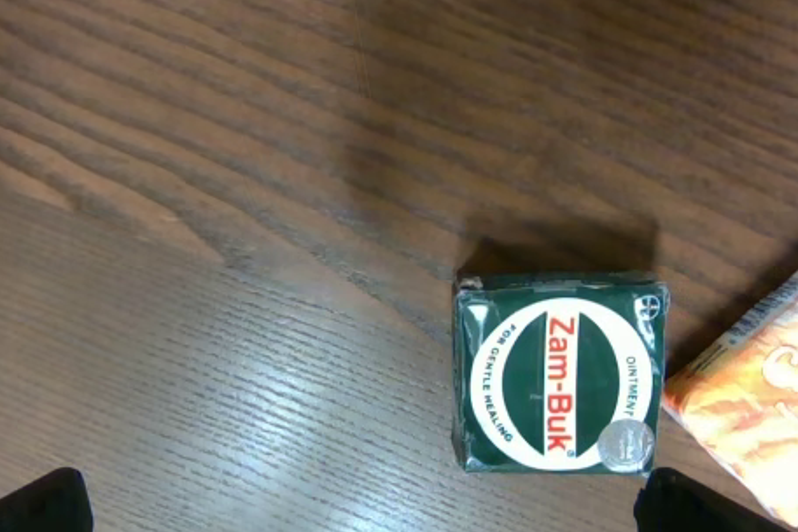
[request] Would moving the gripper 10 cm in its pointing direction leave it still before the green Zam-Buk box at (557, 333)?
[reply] no
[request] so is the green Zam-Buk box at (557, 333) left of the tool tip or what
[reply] no
